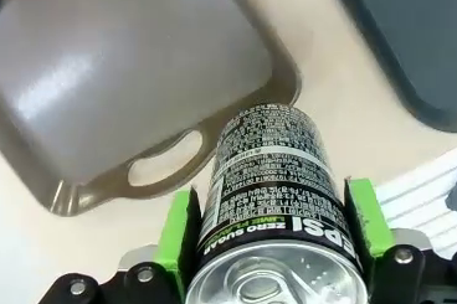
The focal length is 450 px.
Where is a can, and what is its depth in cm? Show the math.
Position in the image: (267, 192)
Edge pixels: (200, 230), (349, 230)
Size in the image = 349 - 200 = 149 px
Real size ≈ 4.2 cm
Distance from the camera = focal length · real size / size in the image = 450 · 4.2 / 149 = 12.7 cm
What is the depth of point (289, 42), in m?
0.329
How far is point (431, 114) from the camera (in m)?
0.329
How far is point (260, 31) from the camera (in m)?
0.327
